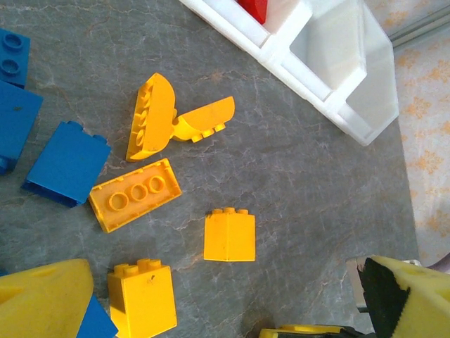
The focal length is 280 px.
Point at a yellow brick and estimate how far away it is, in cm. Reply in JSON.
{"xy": [139, 288], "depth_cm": 16.9}
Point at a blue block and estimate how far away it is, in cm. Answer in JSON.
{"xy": [63, 175], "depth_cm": 15.3}
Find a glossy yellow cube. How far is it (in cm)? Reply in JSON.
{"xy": [230, 229], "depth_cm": 22.3}
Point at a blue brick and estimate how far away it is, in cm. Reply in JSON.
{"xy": [15, 48], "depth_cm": 15.7}
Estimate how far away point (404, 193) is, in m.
0.597
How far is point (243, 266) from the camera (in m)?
0.265
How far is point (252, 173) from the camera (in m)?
0.298
